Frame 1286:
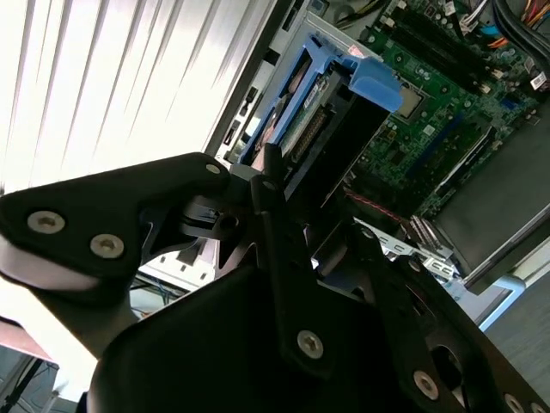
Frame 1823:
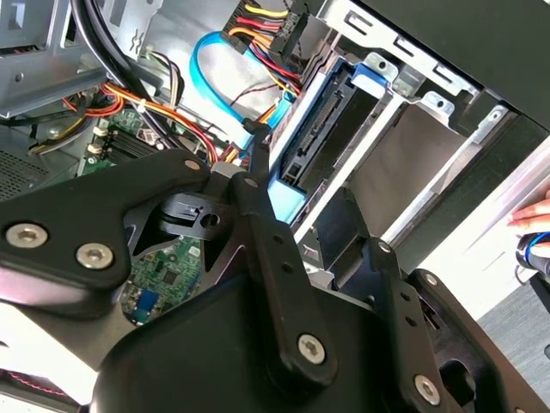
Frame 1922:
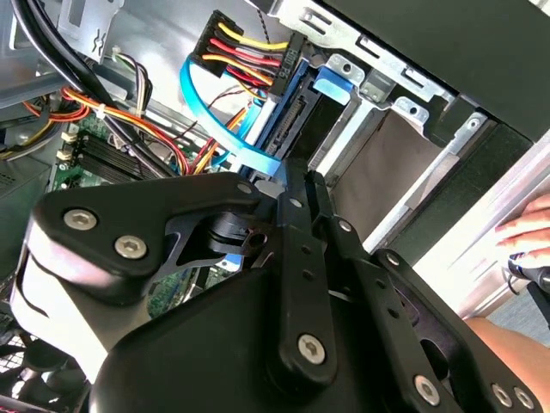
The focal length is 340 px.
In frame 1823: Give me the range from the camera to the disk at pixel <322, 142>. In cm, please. 18.6 cm
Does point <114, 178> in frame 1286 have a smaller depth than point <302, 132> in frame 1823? Yep
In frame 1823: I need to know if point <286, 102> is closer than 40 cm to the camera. Yep
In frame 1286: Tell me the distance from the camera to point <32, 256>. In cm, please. 6.2 cm
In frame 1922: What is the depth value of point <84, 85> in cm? 21.4 cm
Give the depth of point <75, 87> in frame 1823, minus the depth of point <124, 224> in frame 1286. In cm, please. 17.6 cm
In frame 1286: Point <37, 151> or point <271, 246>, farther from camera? Point <37, 151>
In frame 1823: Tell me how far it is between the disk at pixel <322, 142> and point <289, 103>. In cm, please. 7.3 cm
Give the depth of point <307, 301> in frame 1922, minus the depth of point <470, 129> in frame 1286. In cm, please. -33.9 cm
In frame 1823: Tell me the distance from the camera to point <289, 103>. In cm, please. 24.6 cm
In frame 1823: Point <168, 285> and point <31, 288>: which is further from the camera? Point <168, 285>
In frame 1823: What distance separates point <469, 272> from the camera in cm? 41.4 cm
